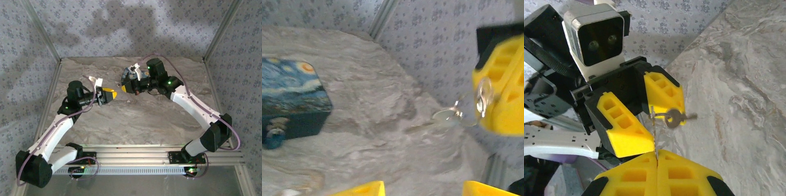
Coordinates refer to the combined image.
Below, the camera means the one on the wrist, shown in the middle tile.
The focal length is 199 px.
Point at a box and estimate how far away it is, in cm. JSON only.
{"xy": [291, 96], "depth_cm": 32.1}
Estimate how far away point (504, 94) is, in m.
0.09
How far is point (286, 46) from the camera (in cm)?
49.9
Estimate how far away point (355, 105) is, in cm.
51.0
